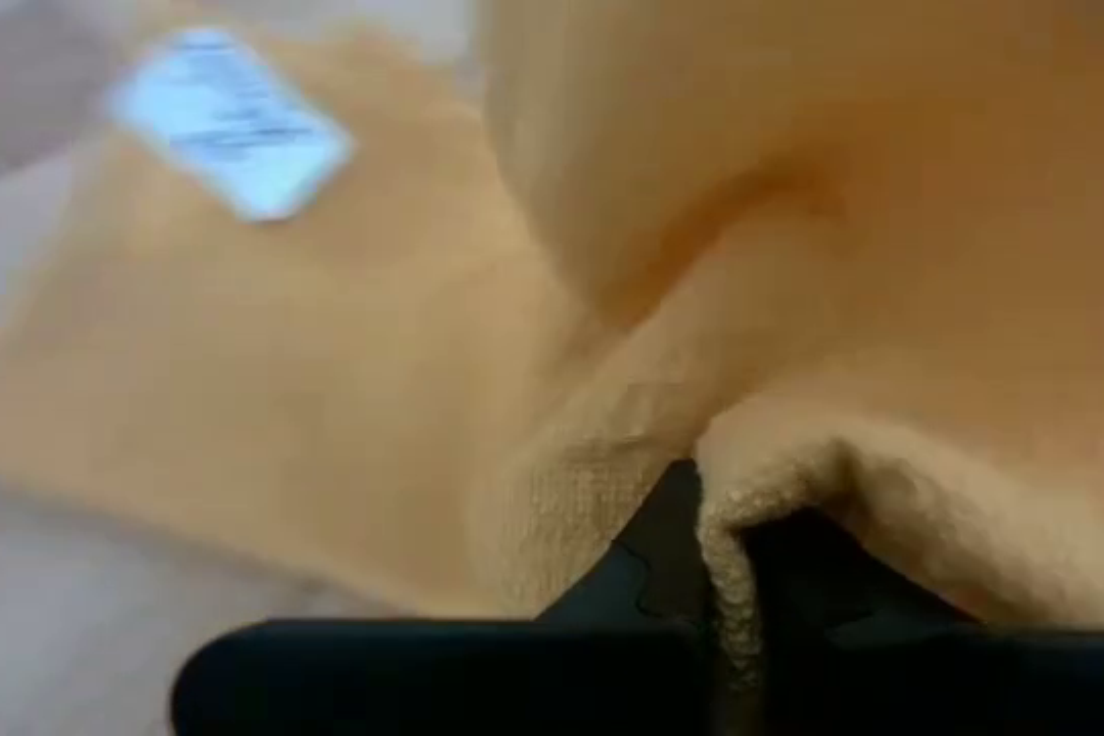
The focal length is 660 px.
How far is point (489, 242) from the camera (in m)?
0.21
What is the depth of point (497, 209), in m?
0.22
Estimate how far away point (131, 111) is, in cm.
20.4
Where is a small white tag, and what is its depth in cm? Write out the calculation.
Location: (221, 115)
Endpoints: (153, 57), (313, 194)
Apparent size = √((313 - 153)² + (194 - 57)²) = 211 px
Physical size ≈ 6.8 cm
Depth = focal length · physical size / apparent size = 660 · 6.8 / 211 = 21.3 cm
